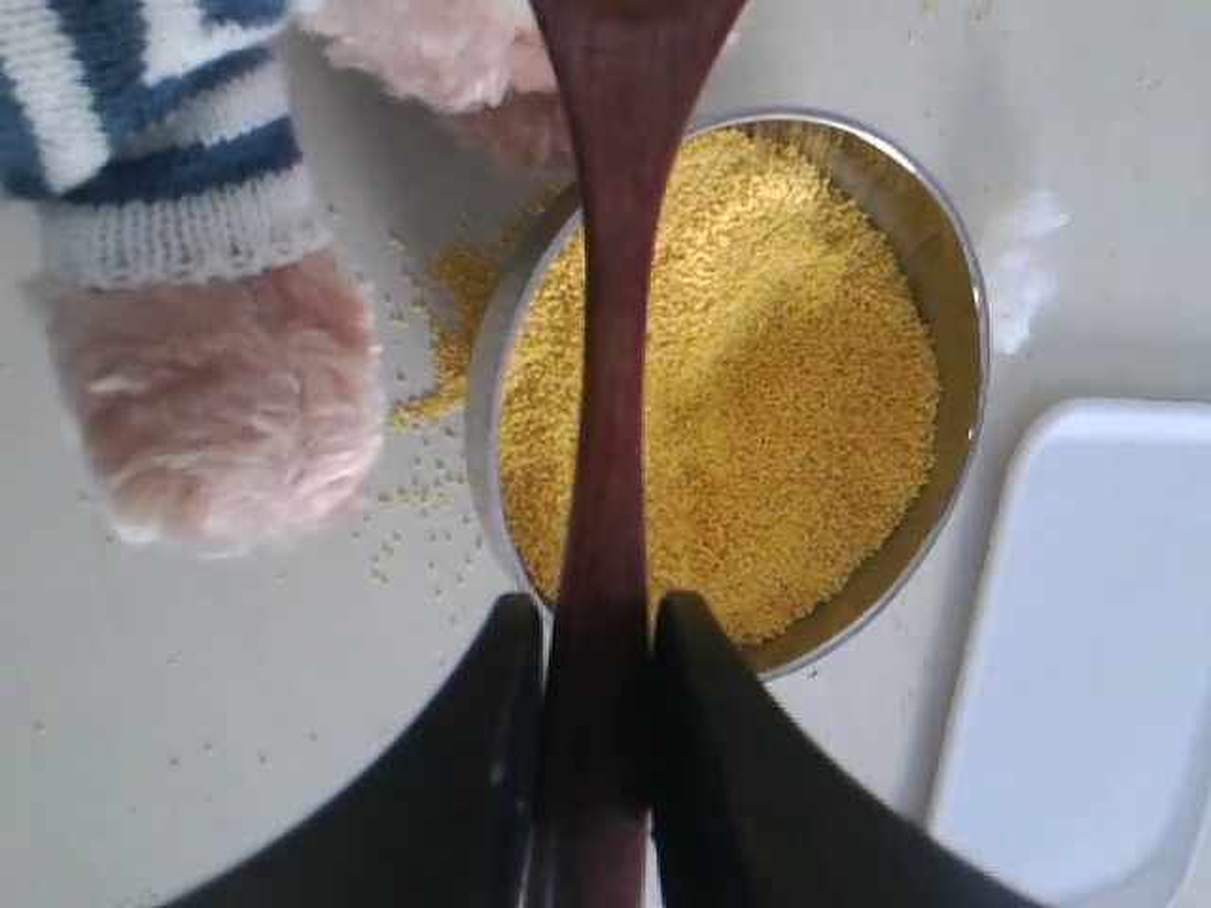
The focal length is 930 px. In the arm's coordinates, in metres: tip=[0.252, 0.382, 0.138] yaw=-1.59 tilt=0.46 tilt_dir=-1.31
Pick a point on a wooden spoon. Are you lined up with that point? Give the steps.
Wooden spoon: at (632, 61)
Going straight down, the gripper lands at: (358, 416)
Offset right in the picture ~ 0.003 m
Offset up in the picture ~ 0.073 m
Picture right, in the arm's axes = (cos(yaw), sin(yaw)) = (cos(-1.59), sin(-1.59)) = (-0.019, -1.000)
Picture up, in the arm's axes = (-sin(yaw), cos(yaw)) = (1.000, -0.019)
Move = offset right * picture right + offset up * picture up = 0.003 * (-0.019, -1.000) + 0.073 * (1.000, -0.019) = (0.073, -0.004) m
Goal = tip + move = (0.252, 0.382) + (0.073, -0.004) = (0.325, 0.378) m
Length of the move = sqrt(0.073**2 + (-0.004)**2) = 0.073 m
Lined up (within 0.02 m)? 0.073 >= 0.02, so no
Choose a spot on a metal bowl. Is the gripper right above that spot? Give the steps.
Metal bowl: at (863, 161)
Going straight down, the gripper lands at: (358, 416)
Offset right in the picture ~ 0.110 m
Offset up in the picture ~ 0.067 m
Picture right, in the arm's axes = (cos(yaw), sin(yaw)) = (cos(-1.59), sin(-1.59)) = (-0.019, -1.000)
Picture up, in the arm's axes = (-sin(yaw), cos(yaw)) = (1.000, -0.019)
Move = offset right * picture right + offset up * picture up = 0.110 * (-0.019, -1.000) + 0.067 * (1.000, -0.019) = (0.065, -0.111) m
Goal = tip + move = (0.252, 0.382) + (0.065, -0.111) = (0.317, 0.271) m
Length of the move = sqrt(0.065**2 + (-0.111)**2) = 0.129 m
Lined up (within 0.02 m)? 0.129 >= 0.02, so no
